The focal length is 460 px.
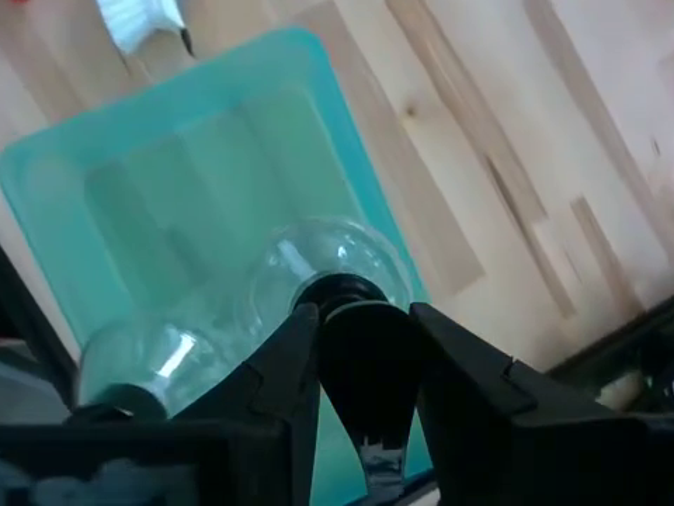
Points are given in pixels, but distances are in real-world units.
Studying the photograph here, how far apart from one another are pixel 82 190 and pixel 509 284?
29.7 cm

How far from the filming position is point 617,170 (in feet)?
1.06

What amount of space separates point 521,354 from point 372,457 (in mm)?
260

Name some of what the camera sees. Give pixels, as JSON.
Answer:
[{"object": "clear bottle", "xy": [325, 267]}]

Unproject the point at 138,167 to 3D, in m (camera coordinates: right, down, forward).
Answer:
(-0.131, -0.056, 0.299)

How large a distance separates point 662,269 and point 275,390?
360mm

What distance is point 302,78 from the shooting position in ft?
1.00

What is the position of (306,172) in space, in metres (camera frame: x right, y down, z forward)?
(-0.020, -0.054, 0.308)

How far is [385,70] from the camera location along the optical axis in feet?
1.01

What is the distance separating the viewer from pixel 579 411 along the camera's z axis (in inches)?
2.38

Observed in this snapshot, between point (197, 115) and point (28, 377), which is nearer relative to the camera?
point (197, 115)

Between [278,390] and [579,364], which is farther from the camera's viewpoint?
[579,364]

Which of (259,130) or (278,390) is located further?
(259,130)

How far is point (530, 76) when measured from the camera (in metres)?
0.32

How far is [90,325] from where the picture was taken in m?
0.29

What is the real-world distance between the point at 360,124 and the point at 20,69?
0.23 m

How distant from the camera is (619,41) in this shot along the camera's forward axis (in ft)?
1.04

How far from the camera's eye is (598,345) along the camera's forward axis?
328 mm
